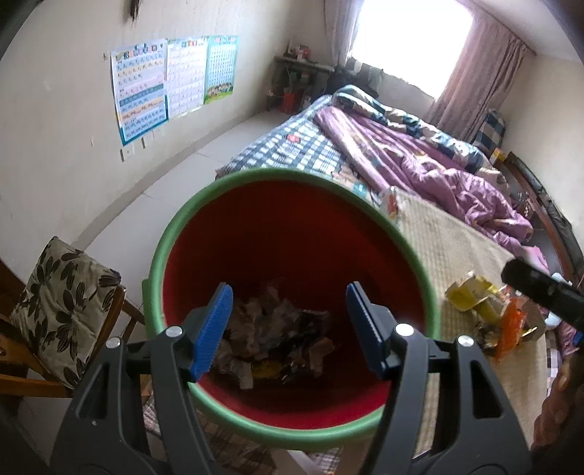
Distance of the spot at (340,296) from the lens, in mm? 280 millimeters
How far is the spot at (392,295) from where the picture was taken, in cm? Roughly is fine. 21 centimeters
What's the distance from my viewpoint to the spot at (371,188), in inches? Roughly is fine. 39 inches
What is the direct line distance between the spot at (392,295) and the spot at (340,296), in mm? 81 millimeters
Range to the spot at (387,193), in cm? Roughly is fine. 38 centimeters
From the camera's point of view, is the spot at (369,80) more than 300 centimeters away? no
